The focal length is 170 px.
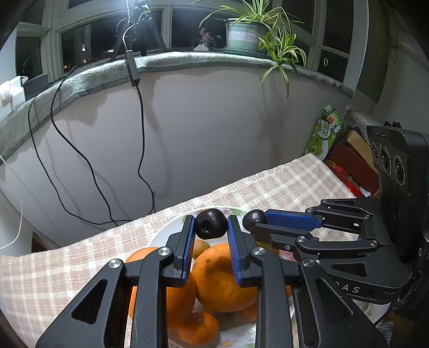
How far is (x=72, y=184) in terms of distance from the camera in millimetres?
291

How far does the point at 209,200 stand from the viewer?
0.839 feet

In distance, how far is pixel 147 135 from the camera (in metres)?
0.329

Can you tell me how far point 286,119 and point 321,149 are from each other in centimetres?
30.5

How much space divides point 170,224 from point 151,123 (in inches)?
8.91

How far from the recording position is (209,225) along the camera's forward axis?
111 mm

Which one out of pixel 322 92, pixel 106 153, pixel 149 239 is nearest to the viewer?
pixel 149 239

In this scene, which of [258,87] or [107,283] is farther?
[258,87]

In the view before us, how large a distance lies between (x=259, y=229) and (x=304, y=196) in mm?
186

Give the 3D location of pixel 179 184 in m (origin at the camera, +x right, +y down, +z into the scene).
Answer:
(-0.093, 0.018, 0.477)

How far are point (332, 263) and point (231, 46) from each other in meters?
0.508

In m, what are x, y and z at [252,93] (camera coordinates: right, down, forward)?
(0.107, -0.221, 0.381)

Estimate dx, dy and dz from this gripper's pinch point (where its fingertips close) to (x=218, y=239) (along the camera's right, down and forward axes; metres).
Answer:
(0.009, 0.043, 0.066)

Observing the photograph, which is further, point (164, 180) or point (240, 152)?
point (240, 152)

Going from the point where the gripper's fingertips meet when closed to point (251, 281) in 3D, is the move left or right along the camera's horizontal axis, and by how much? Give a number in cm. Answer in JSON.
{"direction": "right", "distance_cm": 1.9}

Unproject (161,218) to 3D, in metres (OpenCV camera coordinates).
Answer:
(-0.072, 0.059, 0.226)

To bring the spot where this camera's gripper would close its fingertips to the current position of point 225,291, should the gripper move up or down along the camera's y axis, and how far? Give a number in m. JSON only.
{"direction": "down", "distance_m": 0.058}

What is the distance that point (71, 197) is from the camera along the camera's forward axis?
307 mm

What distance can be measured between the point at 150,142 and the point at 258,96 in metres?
0.303

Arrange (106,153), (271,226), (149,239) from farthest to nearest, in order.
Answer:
1. (106,153)
2. (149,239)
3. (271,226)

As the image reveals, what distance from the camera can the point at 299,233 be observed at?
4.42 inches

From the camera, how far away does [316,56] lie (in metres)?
1.188

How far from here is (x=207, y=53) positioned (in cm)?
27.0

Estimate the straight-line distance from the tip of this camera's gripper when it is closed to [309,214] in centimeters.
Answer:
9.2

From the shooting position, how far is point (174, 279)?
67 mm

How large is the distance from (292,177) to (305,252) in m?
0.238

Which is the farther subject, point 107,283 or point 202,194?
point 202,194
